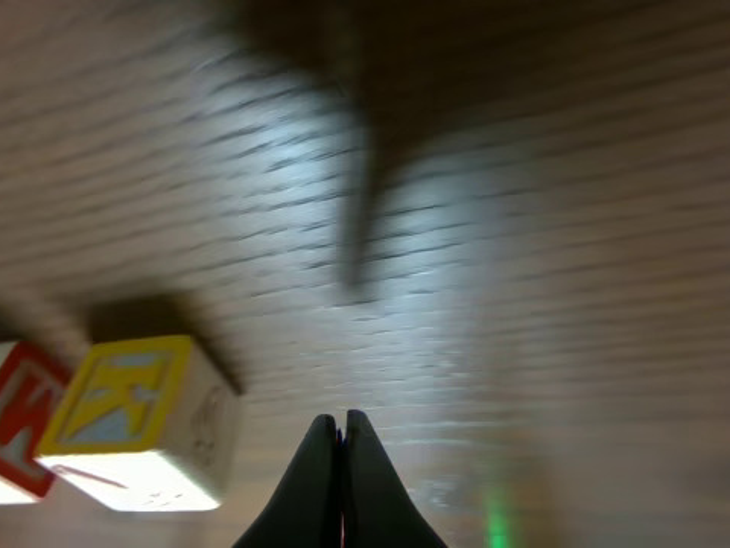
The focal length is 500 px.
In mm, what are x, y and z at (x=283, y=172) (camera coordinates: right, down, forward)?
(-13, -17, 80)

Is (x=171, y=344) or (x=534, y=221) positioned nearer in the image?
(x=534, y=221)

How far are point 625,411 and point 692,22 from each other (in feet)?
0.314

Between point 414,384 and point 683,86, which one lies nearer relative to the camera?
point 683,86

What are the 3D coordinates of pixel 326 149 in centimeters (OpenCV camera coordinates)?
(-0.6, -1.9, 7.7)

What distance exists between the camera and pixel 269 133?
0.247 feet

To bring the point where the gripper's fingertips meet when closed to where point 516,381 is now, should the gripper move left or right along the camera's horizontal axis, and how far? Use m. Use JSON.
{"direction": "right", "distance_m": 0.043}

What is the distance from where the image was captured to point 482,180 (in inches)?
3.16

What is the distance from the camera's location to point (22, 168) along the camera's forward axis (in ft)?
0.266

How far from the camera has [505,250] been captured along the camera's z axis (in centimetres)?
9.1

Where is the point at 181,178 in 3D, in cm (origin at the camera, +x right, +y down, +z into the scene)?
(-3.1, -1.6, 8.2)

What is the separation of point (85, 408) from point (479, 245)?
8.9 centimetres

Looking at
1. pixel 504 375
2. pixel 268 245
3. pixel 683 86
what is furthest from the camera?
pixel 504 375

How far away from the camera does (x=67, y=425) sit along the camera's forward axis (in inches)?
3.96

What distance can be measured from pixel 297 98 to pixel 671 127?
0.176ft

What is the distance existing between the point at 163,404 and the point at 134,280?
2.6 cm

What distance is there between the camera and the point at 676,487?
15.8 cm

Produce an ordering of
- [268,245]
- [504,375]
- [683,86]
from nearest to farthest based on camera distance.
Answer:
[683,86] → [268,245] → [504,375]

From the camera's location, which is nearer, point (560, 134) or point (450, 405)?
point (560, 134)

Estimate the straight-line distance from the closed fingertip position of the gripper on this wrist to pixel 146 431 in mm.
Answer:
37

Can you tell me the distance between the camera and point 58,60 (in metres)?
0.068

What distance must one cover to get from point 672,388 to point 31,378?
0.512 ft

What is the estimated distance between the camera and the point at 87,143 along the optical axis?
7.8 centimetres

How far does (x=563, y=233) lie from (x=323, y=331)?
53 mm

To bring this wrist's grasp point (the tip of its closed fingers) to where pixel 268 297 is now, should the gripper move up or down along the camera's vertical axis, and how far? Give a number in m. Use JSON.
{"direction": "up", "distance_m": 0.029}

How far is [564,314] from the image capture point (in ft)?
0.337

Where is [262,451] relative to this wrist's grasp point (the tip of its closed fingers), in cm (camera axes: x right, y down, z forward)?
(-2.6, 2.2, 6.1)
